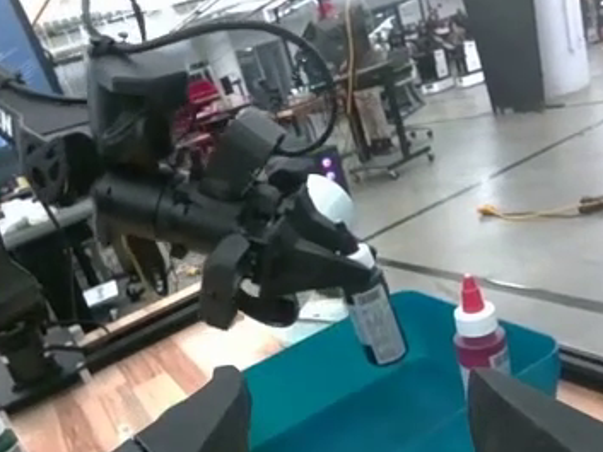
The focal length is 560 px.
(1) If the camera image were accidentally flipped horizontally twice, which side of the gripper would the red cap near (470, 290) be on, right or left?
Solution: right
(2) If this photo were flipped top-to-bottom, on which side of centre would the red cap near (470, 290) be: right or left?
Solution: right
(3) Which side of the frame, right or left, is free of the red-capped bottle near (482, 338)?
Solution: left
